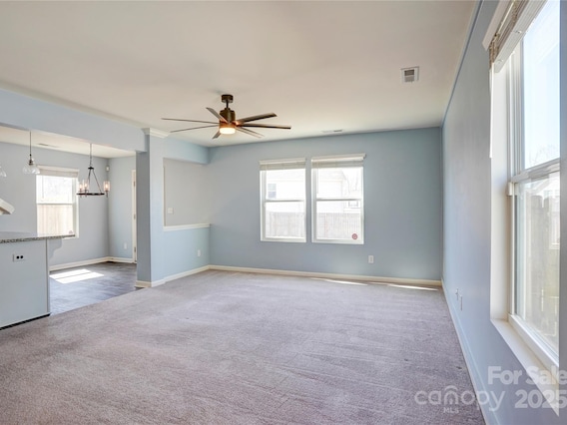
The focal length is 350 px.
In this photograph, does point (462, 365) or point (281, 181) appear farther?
point (281, 181)

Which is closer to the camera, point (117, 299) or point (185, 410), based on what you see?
point (185, 410)

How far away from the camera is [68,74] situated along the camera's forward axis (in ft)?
10.5

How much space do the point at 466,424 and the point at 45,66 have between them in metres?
4.14

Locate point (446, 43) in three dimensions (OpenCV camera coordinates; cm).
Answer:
(126, -131, 277)

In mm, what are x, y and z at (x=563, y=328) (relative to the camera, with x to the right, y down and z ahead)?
(820, 341, 1063)

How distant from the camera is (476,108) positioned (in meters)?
2.31

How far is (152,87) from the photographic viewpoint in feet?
11.8

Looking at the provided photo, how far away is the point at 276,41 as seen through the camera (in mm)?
2668

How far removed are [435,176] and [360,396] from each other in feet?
13.6

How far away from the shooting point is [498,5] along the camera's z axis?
65.4 inches

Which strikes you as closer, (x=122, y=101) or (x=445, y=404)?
(x=445, y=404)

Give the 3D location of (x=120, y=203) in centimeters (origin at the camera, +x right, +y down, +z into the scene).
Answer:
(-375, -22, 796)

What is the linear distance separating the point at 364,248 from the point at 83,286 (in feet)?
15.3

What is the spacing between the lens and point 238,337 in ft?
11.1

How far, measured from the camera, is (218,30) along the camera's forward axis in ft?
8.21

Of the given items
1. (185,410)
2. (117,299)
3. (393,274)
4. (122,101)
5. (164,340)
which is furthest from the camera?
(393,274)

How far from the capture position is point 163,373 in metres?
2.64

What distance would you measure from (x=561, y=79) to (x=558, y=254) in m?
0.59

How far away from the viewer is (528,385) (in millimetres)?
1348

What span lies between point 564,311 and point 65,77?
3.97 metres

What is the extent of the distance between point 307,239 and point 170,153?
2.84 metres

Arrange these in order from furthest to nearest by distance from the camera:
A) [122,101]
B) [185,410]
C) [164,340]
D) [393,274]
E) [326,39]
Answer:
[393,274] → [122,101] → [164,340] → [326,39] → [185,410]
